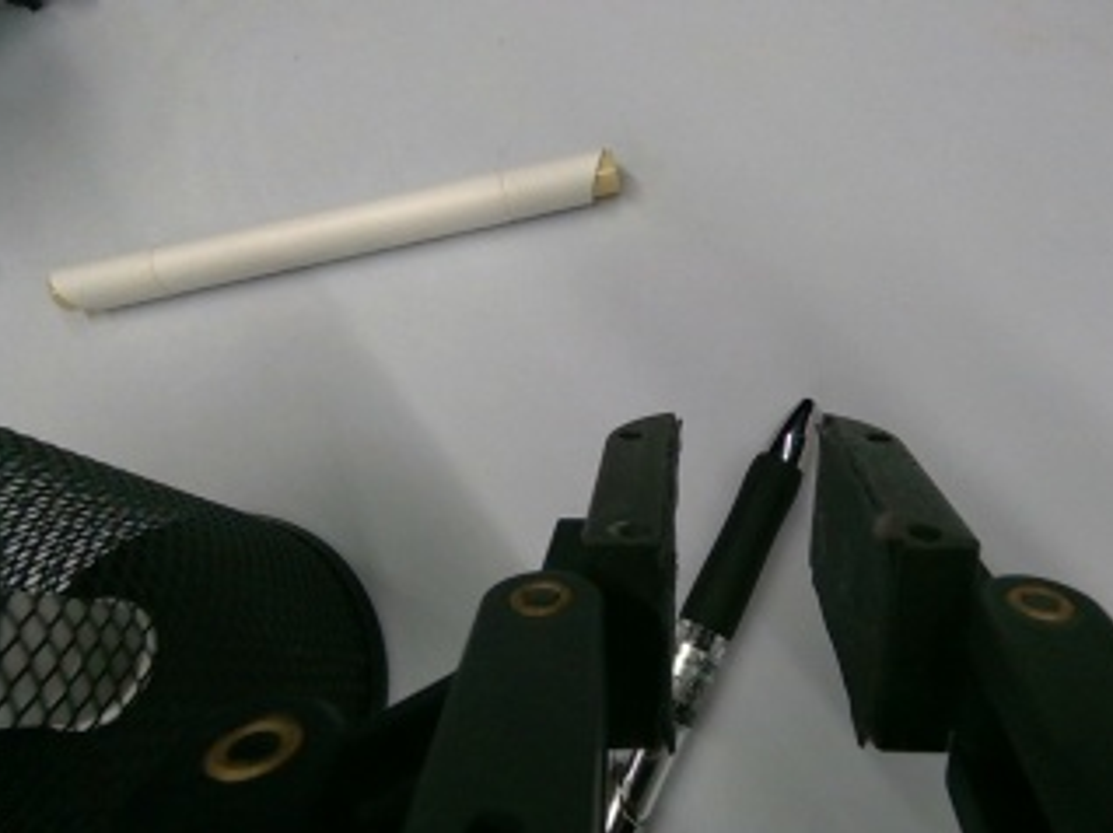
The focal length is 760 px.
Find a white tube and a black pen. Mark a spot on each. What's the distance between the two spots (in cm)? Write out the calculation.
White tube: pixel (561, 183), depth ~ 18.8 cm
Black pen: pixel (726, 582), depth ~ 15.3 cm
Offset in the image plane ~ 9.9 cm
Depth offset = 18.8 - 15.3 = 3.5 cm
Distance = sqrt(offset in the image plane**2 + depth offset**2) = sqrt(9.9**2 + 3.5**2) = 10.5 cm
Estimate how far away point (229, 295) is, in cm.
19.7
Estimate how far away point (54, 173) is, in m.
0.22
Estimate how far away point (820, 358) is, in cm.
17.8
